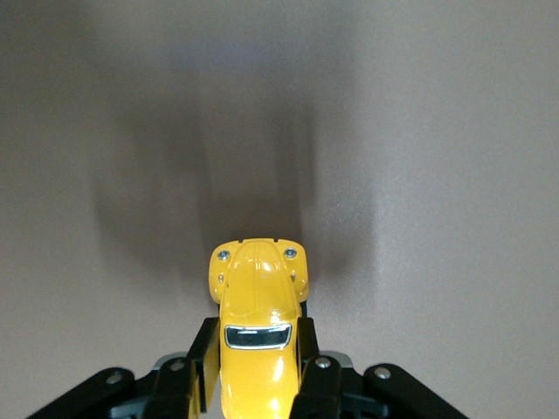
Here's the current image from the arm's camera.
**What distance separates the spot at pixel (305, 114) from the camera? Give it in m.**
0.158 m.

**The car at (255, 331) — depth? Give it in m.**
0.135 m.

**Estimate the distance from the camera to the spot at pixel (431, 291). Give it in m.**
0.173 m.

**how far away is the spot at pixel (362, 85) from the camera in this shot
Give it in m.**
0.155 m.

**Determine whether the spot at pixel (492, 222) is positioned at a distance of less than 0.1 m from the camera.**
Nope.

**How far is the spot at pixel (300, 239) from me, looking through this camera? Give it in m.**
0.170 m.

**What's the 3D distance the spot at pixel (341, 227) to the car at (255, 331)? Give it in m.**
0.065 m.

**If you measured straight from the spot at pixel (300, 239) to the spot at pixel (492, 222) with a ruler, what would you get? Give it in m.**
0.095 m.

